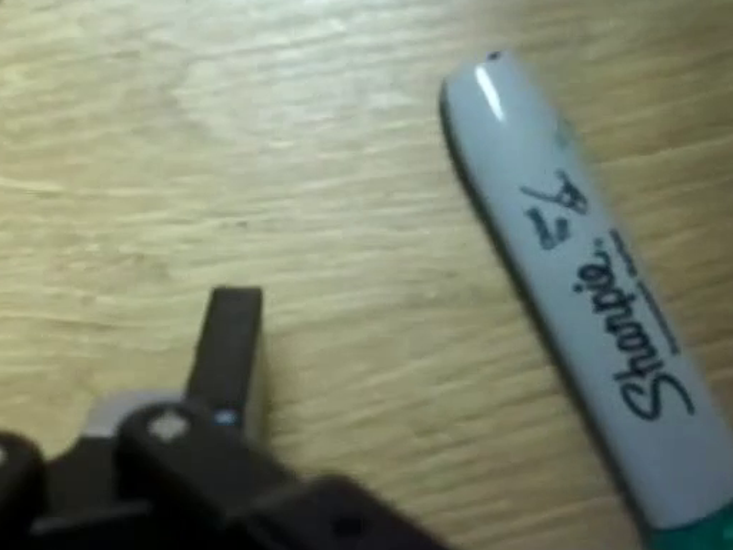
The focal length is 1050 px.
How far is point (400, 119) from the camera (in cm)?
20.1
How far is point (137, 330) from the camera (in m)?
0.205
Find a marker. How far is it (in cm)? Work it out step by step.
Position in the image: (596, 289)
Endpoints: (550, 355), (655, 297)
Span in pixels = √((655 - 550)² + (355 - 297)²) = 120 px
True span ≈ 2.1 cm
Depth = focal length × true span / span in pixels = 1050 × 2.1 / 120 = 18.4 cm
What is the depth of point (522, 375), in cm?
20.4
